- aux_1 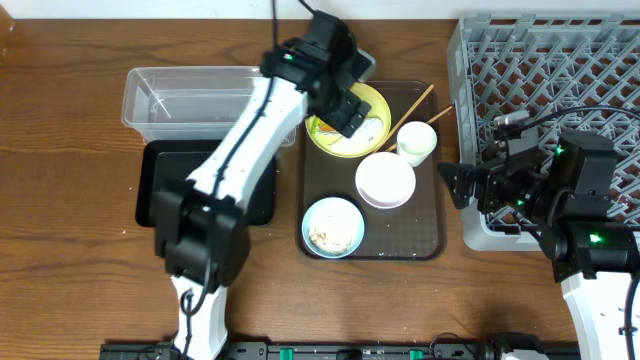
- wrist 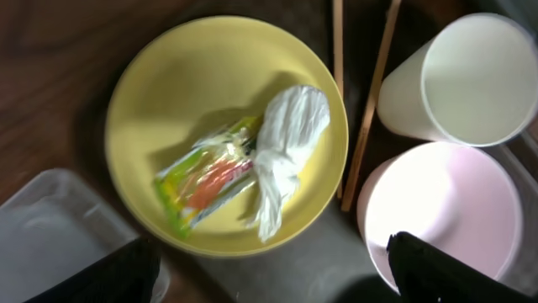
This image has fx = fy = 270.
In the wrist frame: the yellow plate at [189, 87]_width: 18.8 cm
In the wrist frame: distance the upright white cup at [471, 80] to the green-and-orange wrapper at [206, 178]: 20.2 cm
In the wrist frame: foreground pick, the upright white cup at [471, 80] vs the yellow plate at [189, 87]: the upright white cup
